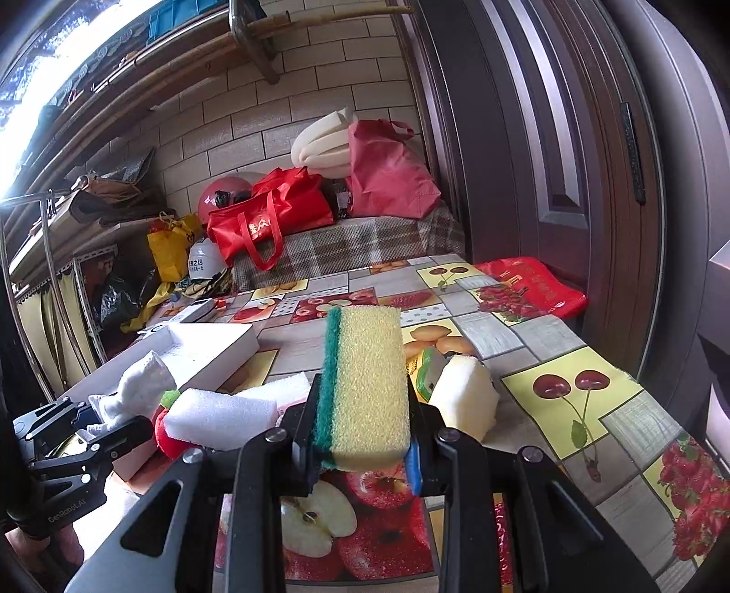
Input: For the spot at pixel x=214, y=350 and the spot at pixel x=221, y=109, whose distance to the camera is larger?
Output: The spot at pixel x=221, y=109, it's more distant.
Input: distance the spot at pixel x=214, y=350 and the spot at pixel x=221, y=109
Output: Somewhere around 1170 mm.
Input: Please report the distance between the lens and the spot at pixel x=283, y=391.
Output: Roughly 279 mm.
